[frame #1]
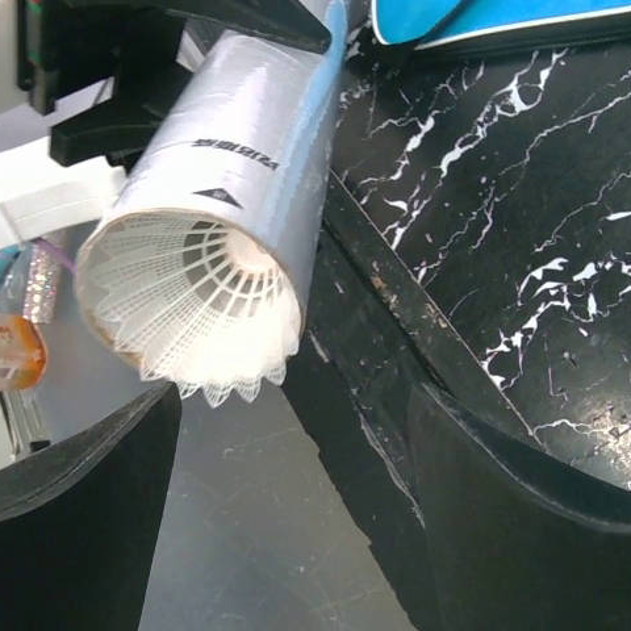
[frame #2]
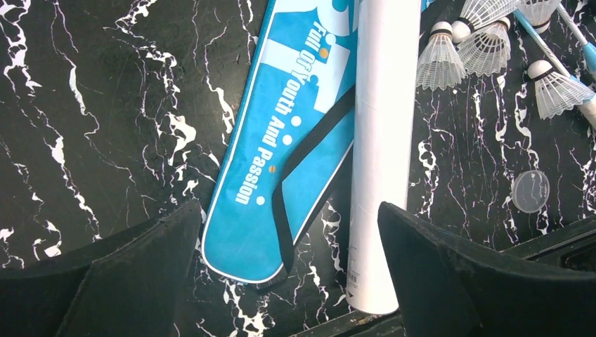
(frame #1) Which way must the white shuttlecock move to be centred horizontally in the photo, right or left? Right
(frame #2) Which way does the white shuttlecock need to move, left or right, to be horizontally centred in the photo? Left
